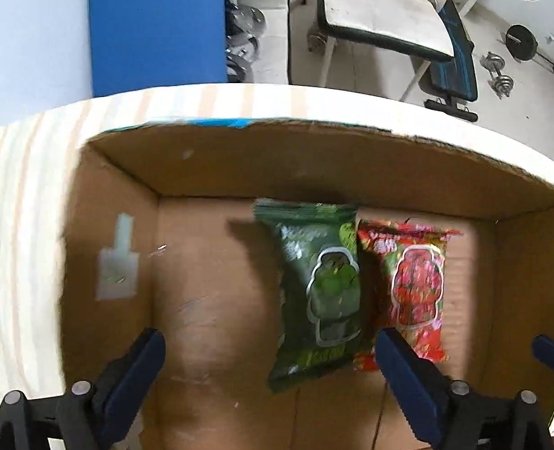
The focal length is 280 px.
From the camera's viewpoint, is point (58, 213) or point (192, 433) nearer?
point (192, 433)

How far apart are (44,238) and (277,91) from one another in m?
0.272

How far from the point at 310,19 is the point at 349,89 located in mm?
426

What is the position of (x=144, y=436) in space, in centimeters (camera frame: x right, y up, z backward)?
(-10.6, -16.5, -15.2)

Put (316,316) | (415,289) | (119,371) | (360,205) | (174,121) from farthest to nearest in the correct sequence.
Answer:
(360,205)
(415,289)
(316,316)
(174,121)
(119,371)

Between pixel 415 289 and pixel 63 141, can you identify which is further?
pixel 63 141

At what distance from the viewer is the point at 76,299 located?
108mm

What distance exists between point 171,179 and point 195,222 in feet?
0.161

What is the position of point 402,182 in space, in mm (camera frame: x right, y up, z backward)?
(79, 28, -159)

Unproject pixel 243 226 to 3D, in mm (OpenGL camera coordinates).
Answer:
(-25, -1, -209)

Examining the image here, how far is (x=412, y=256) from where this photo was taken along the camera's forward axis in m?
0.183

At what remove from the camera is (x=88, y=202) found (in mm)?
117

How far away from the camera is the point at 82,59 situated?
15.63 inches

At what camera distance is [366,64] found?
1039 millimetres

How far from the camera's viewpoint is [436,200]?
0.595 feet

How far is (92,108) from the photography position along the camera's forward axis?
0.227 meters

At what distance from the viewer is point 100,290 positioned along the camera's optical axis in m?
0.129

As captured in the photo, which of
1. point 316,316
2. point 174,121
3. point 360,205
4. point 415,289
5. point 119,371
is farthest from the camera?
point 360,205

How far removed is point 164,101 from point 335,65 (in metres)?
1.045

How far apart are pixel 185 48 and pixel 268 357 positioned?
1.873 ft

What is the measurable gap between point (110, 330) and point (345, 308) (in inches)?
5.81

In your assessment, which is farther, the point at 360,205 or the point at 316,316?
the point at 360,205

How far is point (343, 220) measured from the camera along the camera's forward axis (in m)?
0.189
